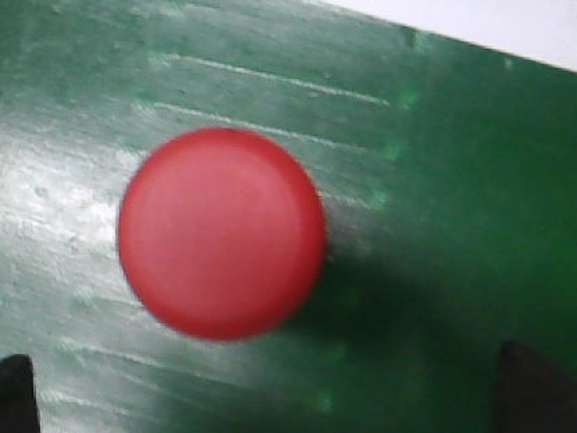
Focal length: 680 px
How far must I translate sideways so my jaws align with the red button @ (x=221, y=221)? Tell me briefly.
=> Best guess: 10 millimeters to the left.
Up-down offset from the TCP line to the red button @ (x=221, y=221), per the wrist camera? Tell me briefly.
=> Nudge it 31 millimeters up.
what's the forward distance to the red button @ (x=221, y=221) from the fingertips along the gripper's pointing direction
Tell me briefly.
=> Approx. 5 millimeters.
